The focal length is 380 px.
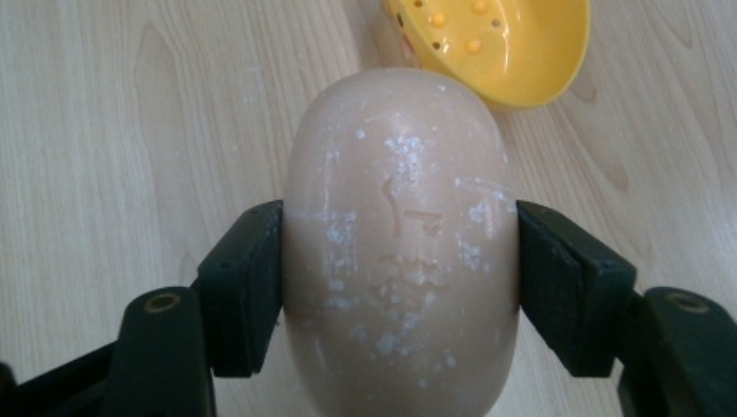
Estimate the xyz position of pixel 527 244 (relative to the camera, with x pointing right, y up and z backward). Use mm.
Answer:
(36, -8, -86)

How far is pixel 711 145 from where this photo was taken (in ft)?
0.646

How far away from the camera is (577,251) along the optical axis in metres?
0.071

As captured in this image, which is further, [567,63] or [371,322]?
[567,63]

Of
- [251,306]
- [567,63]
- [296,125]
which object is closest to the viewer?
[251,306]

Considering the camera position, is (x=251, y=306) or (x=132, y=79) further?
(x=132, y=79)

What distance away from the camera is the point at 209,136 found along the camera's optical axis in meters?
0.196

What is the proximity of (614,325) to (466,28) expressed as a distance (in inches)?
5.95

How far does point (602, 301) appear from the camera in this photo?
66 millimetres

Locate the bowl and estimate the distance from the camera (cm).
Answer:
(504, 47), 17.2 cm

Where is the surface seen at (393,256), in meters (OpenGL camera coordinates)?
(0.005, -0.010, -0.075)

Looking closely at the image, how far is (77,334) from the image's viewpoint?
18.0cm

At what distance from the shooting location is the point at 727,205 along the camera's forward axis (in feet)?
0.627

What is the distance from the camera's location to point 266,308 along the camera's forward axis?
0.253 ft

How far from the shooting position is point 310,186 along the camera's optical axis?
0.082 metres

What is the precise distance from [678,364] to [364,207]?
0.055 metres

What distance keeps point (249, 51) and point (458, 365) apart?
0.630ft

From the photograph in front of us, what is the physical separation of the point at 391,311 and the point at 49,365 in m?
0.194
